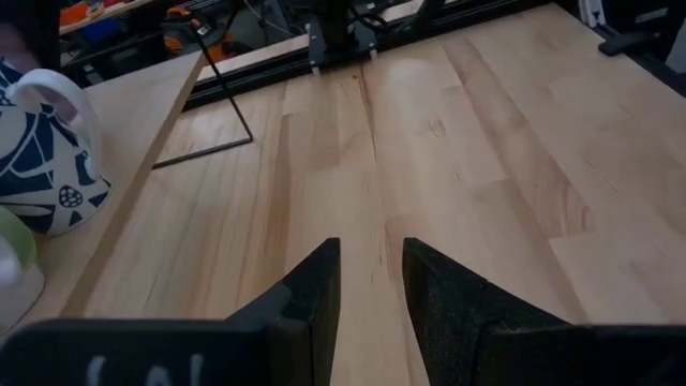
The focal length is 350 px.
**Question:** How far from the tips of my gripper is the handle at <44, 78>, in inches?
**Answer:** 9.3in.

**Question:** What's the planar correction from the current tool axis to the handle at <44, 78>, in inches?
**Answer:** Left 7.6in, up 2.0in.

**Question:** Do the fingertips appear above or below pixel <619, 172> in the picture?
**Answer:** Below.

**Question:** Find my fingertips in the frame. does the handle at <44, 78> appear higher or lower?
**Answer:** Higher.

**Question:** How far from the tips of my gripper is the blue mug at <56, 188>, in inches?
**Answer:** 9.6in.

